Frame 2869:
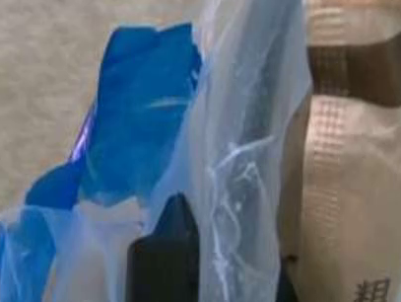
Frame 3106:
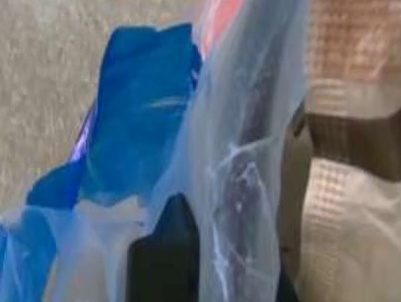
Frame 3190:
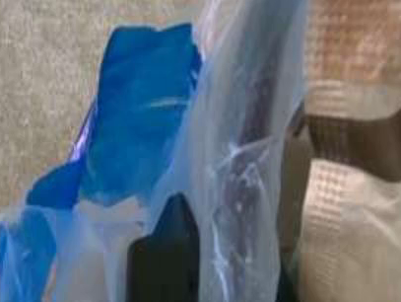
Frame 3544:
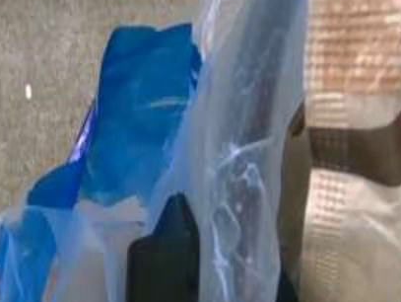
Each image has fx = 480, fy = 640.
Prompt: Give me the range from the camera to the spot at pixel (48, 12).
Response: ~47.6 cm

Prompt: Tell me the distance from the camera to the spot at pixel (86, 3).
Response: ~49.8 cm

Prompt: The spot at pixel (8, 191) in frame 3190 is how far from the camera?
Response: ~38.4 cm

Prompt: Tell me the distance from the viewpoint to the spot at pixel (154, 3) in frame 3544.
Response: ~53.1 cm

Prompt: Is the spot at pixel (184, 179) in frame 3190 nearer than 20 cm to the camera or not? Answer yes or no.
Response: Yes

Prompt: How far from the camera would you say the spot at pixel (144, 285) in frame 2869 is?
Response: ~11.5 cm

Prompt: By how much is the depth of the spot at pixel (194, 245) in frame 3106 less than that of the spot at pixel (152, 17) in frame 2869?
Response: 38.6 cm

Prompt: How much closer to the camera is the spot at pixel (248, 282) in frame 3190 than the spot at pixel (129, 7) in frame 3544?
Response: 40.8 cm

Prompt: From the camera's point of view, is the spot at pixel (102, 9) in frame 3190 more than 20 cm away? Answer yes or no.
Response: Yes

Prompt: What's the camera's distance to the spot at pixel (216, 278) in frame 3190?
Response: ~10.7 cm

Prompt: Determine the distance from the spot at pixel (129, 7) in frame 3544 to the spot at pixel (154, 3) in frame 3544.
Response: ~3.0 cm

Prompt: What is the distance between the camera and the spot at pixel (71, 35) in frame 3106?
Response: ~49.2 cm

